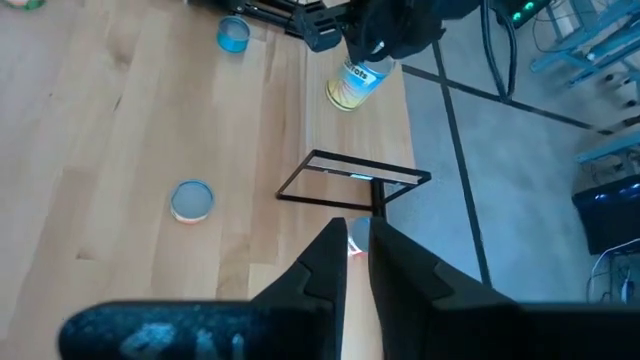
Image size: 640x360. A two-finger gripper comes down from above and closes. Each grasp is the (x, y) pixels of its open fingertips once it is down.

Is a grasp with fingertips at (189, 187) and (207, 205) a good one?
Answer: No

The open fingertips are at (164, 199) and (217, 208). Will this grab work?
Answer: Yes

